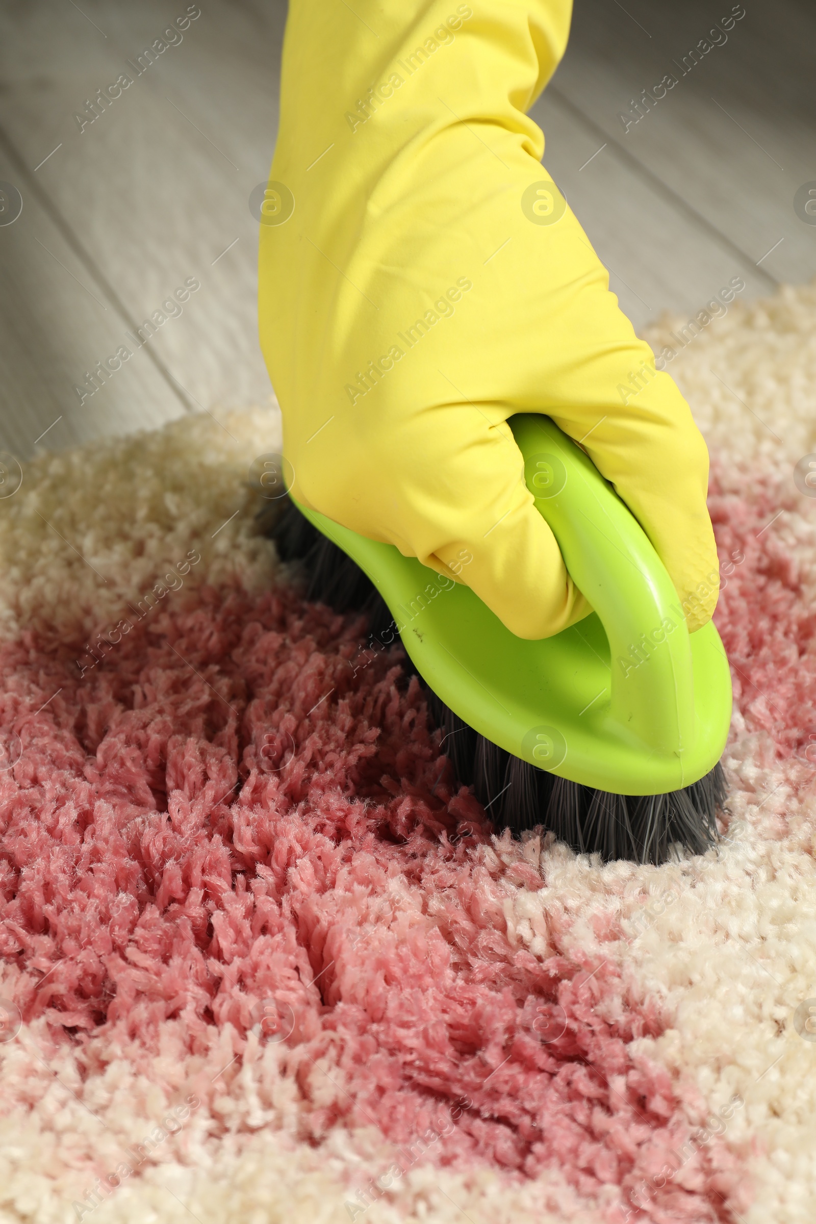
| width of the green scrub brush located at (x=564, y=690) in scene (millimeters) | 76 |
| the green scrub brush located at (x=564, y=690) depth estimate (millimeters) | 384 |
